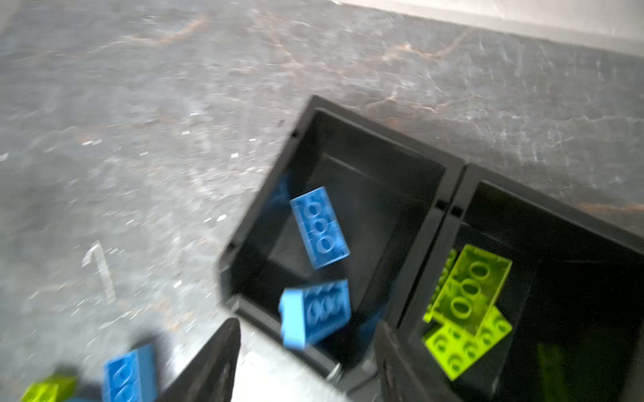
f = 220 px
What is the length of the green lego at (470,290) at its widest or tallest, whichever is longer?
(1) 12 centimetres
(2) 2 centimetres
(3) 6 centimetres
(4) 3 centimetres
(3) 6 centimetres

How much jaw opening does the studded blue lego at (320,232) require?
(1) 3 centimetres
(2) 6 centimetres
(1) 3 centimetres

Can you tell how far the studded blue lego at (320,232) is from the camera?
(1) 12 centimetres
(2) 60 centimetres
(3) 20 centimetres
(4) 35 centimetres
(3) 20 centimetres

